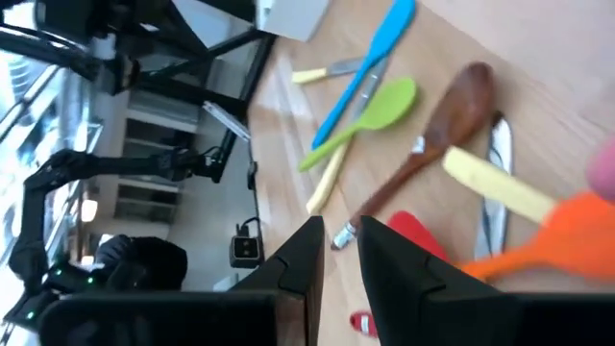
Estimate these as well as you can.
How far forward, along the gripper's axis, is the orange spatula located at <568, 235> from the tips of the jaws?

26 millimetres

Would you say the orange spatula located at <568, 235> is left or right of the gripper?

Right

